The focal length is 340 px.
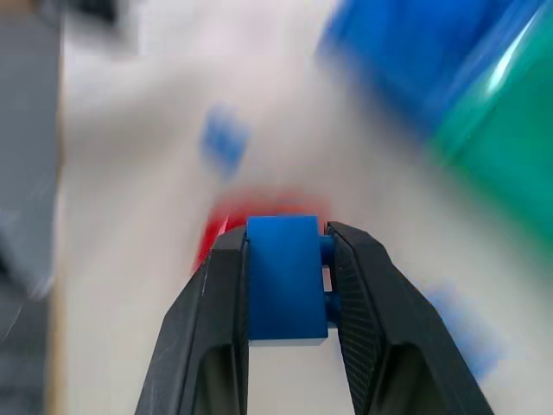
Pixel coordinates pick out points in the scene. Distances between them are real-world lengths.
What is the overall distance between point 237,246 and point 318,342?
1.26 inches

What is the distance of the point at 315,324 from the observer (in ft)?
0.269

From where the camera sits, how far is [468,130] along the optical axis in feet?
0.496

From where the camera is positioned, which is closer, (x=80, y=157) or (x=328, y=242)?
(x=328, y=242)

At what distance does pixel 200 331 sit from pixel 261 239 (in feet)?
0.121

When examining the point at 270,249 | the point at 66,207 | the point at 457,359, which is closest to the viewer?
the point at 457,359

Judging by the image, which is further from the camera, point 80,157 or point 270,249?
point 80,157

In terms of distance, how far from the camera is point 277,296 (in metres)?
0.086

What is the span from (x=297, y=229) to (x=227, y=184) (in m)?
0.115

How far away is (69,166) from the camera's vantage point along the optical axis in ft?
0.760

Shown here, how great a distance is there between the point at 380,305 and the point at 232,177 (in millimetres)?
153

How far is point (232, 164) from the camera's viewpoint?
0.211m

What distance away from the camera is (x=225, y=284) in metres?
0.068

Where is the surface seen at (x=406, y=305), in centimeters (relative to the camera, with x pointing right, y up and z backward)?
(2.5, -1.8, -6.3)

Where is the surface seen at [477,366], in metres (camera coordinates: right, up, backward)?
(0.074, -0.058, -0.122)

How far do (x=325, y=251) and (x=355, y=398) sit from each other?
0.035 meters

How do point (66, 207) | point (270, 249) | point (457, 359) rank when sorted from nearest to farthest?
point (457, 359) < point (270, 249) < point (66, 207)

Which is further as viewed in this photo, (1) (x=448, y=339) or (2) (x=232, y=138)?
(2) (x=232, y=138)

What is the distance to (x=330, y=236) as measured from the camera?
0.307 feet

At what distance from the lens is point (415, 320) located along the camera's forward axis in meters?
0.061

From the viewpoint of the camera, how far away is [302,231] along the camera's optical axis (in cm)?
9.4

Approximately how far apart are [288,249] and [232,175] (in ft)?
0.403

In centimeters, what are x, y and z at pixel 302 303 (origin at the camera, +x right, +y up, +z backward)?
(0.8, -2.4, -8.4)
